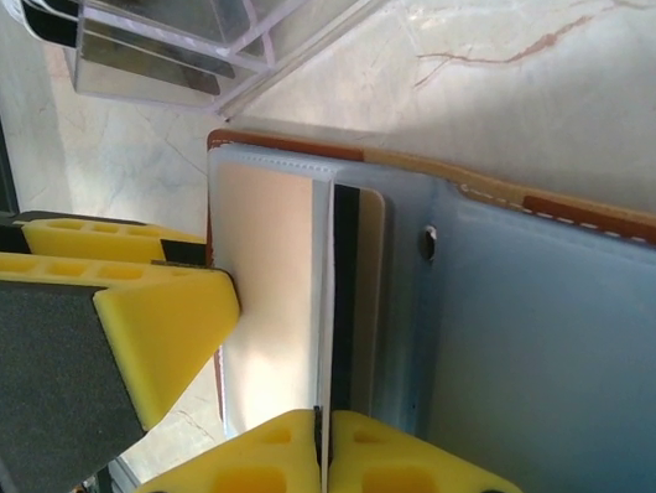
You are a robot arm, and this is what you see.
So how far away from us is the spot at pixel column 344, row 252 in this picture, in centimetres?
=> around 9.9 cm
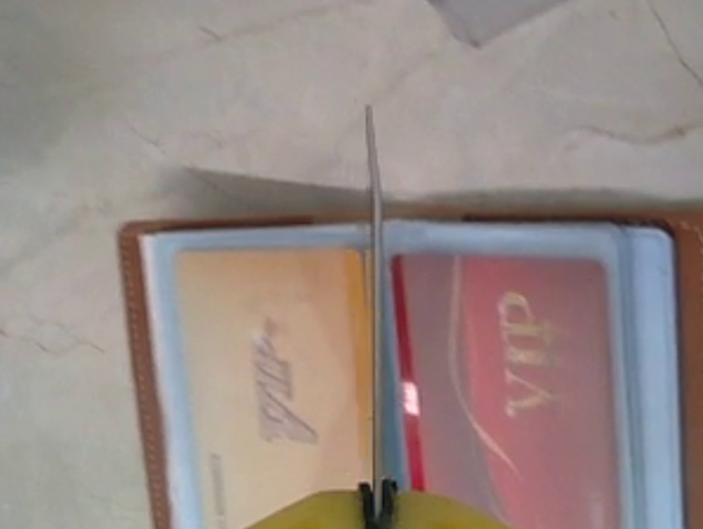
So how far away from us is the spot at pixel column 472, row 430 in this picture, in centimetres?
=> around 22.2 cm
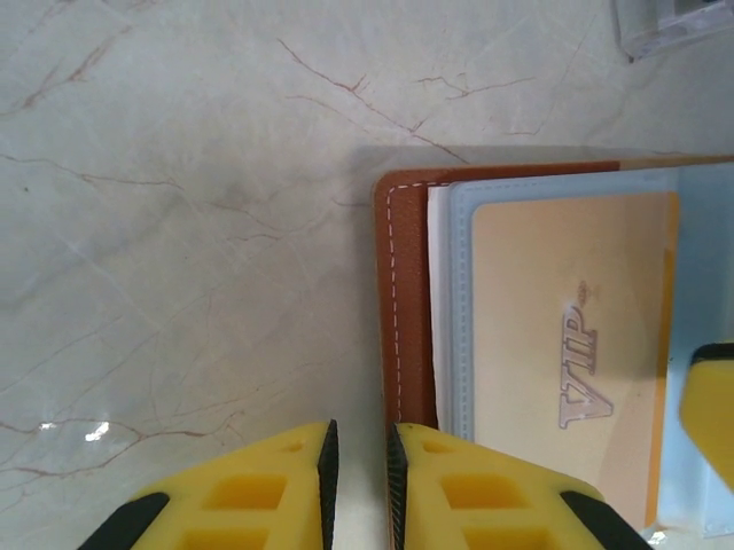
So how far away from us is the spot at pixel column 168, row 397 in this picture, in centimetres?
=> around 8.9 cm
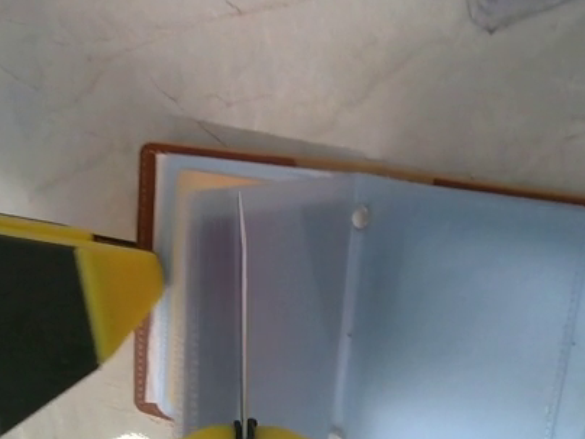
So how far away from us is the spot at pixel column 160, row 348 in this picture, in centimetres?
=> around 22.4 cm
